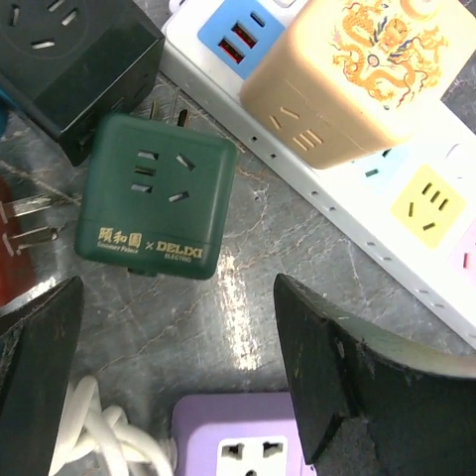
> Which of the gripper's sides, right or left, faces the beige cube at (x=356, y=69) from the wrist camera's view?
right
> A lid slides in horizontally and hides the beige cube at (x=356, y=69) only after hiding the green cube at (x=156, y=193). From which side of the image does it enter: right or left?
left
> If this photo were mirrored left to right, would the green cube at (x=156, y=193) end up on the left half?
no
